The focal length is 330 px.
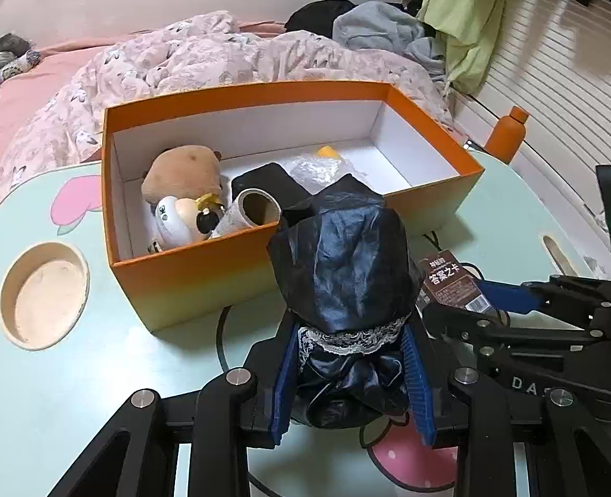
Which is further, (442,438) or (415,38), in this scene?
(415,38)

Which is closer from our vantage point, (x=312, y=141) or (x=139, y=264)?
(x=139, y=264)

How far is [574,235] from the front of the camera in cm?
55.9

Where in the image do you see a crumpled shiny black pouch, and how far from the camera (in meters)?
[345, 259], 0.096 meters

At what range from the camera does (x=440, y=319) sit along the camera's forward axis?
173mm

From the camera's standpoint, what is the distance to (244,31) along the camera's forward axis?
101.4cm

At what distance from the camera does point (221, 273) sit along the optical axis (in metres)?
0.149

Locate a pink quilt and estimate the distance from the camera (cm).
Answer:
(192,54), 47.6 cm

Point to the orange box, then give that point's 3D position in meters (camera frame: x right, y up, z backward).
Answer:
[244, 92], at (-0.046, 0.111, -0.212)

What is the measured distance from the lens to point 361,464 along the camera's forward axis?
13.9 cm

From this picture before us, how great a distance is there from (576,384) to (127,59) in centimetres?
97.1

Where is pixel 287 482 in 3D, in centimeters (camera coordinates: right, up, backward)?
(-1.3, -11.4, -12.8)

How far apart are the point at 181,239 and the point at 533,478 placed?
17.2 cm

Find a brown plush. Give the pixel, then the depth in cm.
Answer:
[182, 174], 19.1 cm

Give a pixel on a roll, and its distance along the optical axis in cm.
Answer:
(256,207), 15.0 cm

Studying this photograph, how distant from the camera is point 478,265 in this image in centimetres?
24.0

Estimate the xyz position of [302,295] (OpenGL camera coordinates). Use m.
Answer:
(-0.001, -0.014, -0.099)

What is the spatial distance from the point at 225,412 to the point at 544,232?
36.6cm

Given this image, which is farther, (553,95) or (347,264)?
(553,95)

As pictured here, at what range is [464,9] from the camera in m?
0.648

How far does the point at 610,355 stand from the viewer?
3.31 inches
